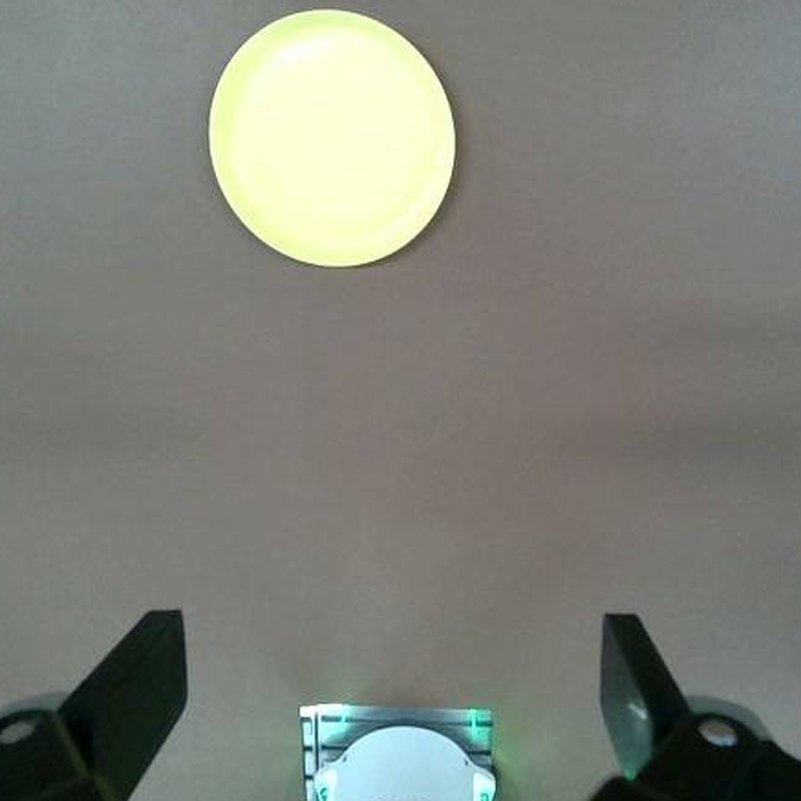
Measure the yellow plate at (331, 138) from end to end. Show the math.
Actual span ≈ 18.6 cm
Edge pixels: (332, 11), (332, 266)
Span in the image = 266 − 11 = 255 px
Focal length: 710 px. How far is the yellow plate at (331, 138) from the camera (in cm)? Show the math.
Depth = focal length × actual span ÷ span in the image = 710 × 18.6 ÷ 255 = 51.8 cm
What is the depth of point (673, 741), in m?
0.104
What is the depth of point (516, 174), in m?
0.556
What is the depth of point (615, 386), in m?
0.609
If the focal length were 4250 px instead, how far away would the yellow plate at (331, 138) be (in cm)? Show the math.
Depth = focal length × actual span ÷ span in the image = 4250 × 18.6 ÷ 255 = 310.0 cm
